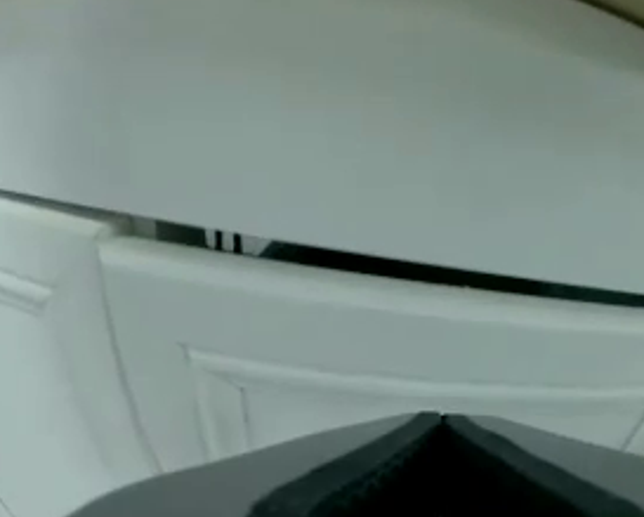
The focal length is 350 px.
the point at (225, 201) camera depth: 13.0 cm
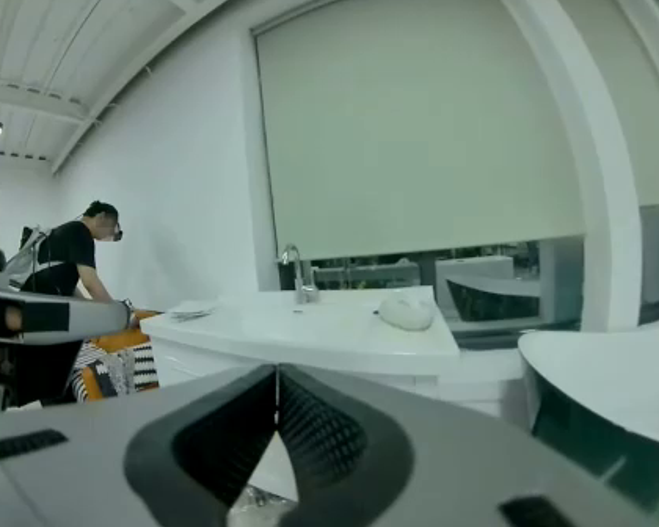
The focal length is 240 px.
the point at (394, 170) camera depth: 91.2 cm
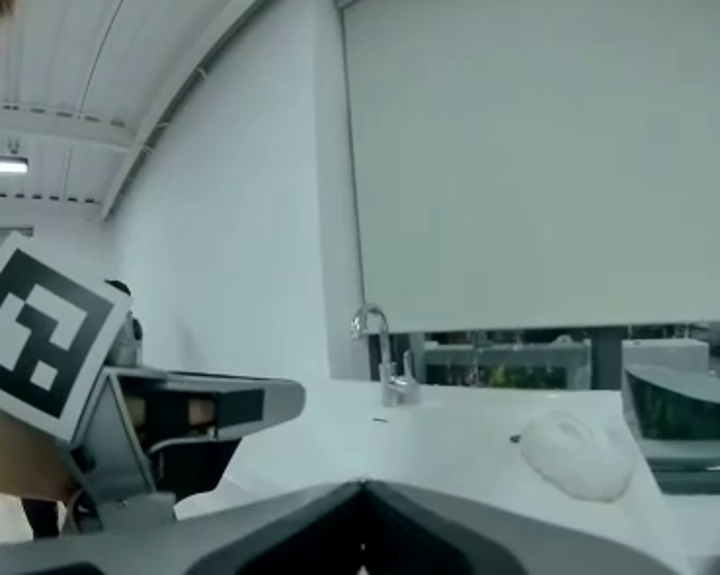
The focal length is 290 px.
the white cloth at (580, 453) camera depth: 28.0 cm
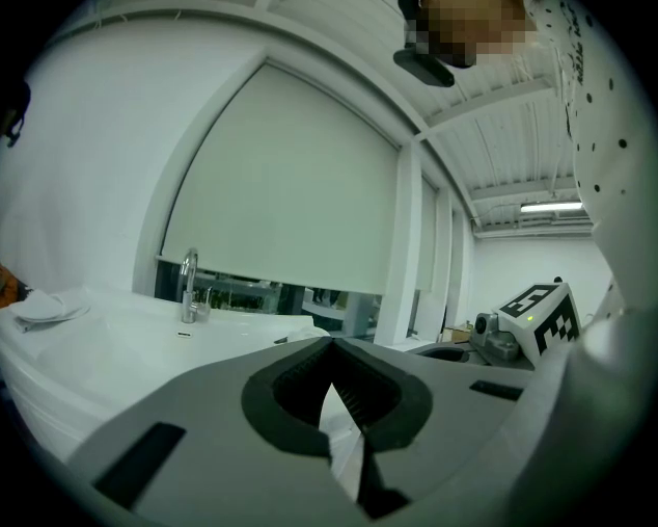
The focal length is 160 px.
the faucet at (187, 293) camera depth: 42.3 cm
